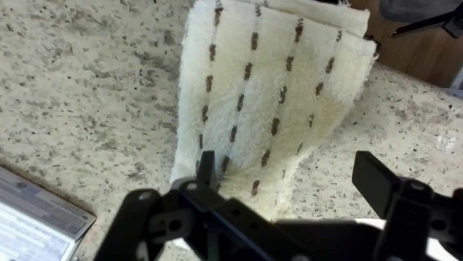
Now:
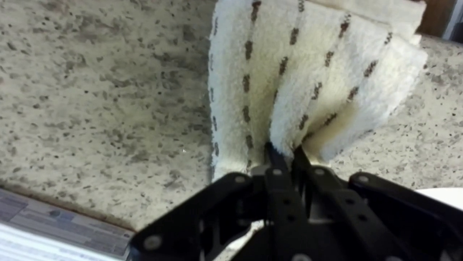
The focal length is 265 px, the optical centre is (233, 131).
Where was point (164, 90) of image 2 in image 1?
[140, 86]
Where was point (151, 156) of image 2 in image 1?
[119, 145]
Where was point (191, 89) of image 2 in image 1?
[164, 89]
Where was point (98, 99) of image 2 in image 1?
[79, 85]
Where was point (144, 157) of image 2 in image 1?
[113, 145]
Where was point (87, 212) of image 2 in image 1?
[53, 190]
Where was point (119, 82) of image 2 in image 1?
[100, 73]
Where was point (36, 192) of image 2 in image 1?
[9, 163]
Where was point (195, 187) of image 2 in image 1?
[157, 182]
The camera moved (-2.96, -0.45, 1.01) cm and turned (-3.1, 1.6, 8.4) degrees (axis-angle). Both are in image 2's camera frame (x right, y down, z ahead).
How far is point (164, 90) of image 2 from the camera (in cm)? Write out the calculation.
In image 1: (140, 86)
Lens distortion: small
Without the rotation = (140, 86) rotated by (3.1, -1.6, -8.4) degrees = (124, 86)
Parallax in x = 124 - 164 = -40 px
Pixels from centre = 124 - 233 = -109 px
Depth = (focal length * move right - pixels from centre * move ahead) / parallax = (265 * (-2.96) - (-109) * 1.01) / (-40) = (-784.4 - (-110.09)) / (-40) = -674.31 / (-40) = 16.9 cm
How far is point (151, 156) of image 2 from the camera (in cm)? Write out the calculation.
In image 1: (119, 145)
Lens distortion: small
Without the rotation = (119, 145) rotated by (3.1, -1.6, -8.4) degrees = (113, 148)
Parallax in x = 113 - 151 = -38 px
Pixels from centre = 113 - 233 = -120 px
Depth = (focal length * move right - pixels from centre * move ahead) / parallax = (265 * (-2.96) - (-120) * 1.01) / (-38) = (-784.4 - (-121.2)) / (-38) = -663.2 / (-38) = 17.5 cm
